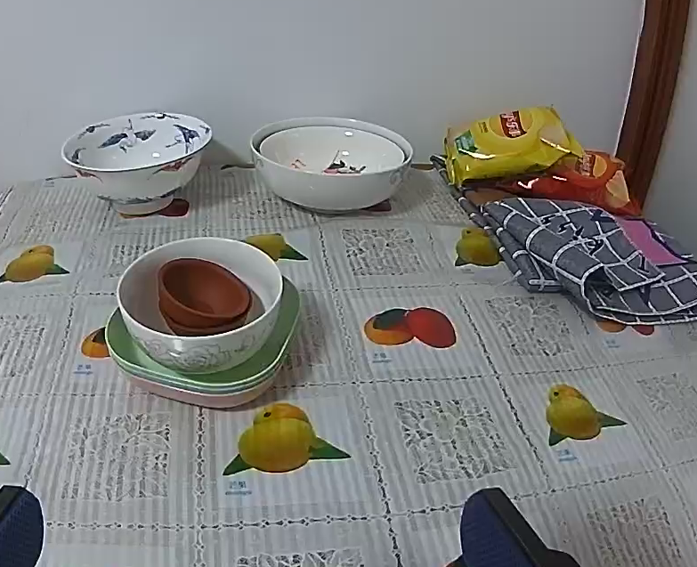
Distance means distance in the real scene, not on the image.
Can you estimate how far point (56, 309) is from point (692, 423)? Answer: 606 millimeters.
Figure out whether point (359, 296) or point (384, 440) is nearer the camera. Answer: Point (384, 440).
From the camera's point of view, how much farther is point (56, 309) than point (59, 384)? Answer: 70 millimeters.
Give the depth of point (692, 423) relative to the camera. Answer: 428 millimeters.
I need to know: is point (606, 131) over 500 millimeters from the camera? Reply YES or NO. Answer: YES.
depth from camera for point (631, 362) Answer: 487 millimeters.
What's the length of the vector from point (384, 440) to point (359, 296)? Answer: 167 millimeters.
